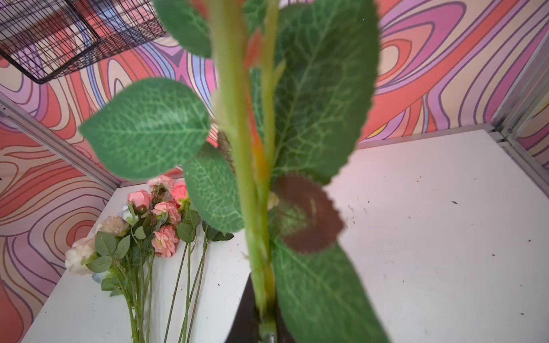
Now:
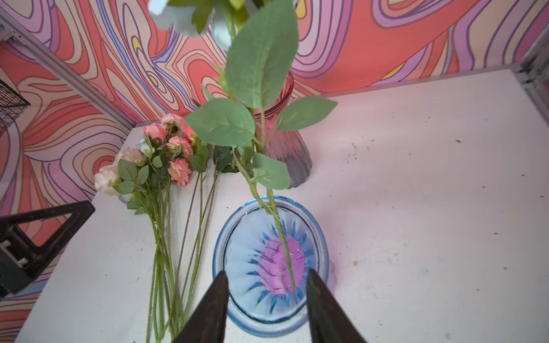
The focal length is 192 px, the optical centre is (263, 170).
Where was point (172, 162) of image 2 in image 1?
[157, 232]
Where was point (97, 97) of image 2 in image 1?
[81, 159]
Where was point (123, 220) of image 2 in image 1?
[95, 304]
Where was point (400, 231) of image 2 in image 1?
[418, 314]
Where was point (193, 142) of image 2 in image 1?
[181, 207]
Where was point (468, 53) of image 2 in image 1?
[442, 115]
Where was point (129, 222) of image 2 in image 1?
[102, 307]
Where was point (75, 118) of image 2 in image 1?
[53, 184]
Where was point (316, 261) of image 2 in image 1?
out of view
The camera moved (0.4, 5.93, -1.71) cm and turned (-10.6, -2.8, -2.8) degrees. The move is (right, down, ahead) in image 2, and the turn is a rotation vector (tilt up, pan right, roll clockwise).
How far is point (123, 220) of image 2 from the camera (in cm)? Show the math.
Same point in image 1: (95, 304)
Lens distortion: small, but non-square pixels can throw off triangulation
Estimated depth ≈ 55.1 cm
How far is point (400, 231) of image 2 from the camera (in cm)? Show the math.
Same point in image 1: (418, 314)
Lens distortion: small, but non-square pixels can throw off triangulation
Estimated depth ≈ 32.2 cm
